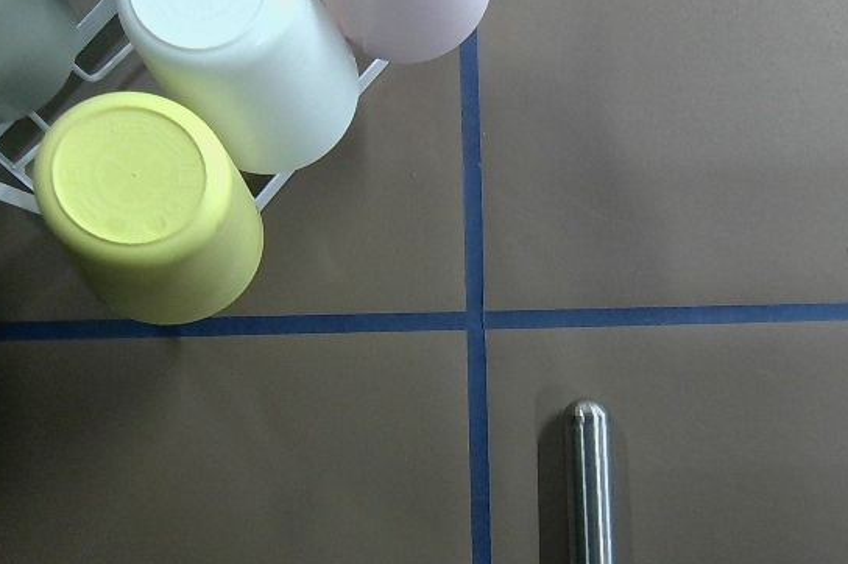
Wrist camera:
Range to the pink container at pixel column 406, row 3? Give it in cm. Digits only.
27.4

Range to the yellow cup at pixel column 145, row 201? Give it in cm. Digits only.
22.4

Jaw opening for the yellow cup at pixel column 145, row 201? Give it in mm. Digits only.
57

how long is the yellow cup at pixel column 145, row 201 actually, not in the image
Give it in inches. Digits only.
3.6

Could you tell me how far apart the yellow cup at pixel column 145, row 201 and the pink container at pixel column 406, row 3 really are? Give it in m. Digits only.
0.123

